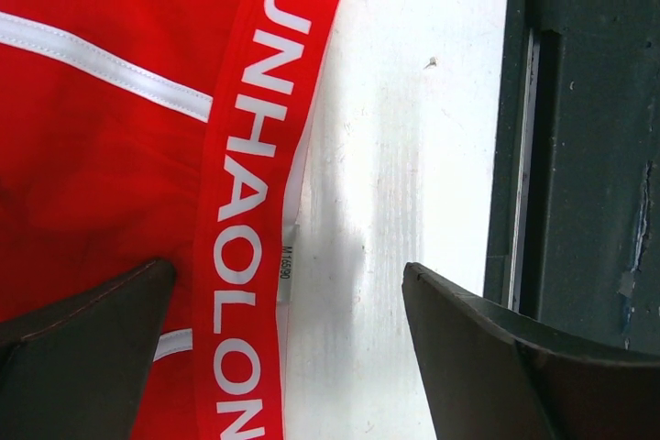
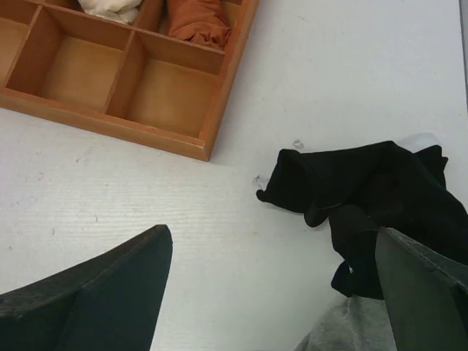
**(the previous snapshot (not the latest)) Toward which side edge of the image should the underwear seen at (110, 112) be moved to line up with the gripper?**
right

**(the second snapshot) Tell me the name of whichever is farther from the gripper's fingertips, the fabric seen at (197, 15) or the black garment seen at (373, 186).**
fabric

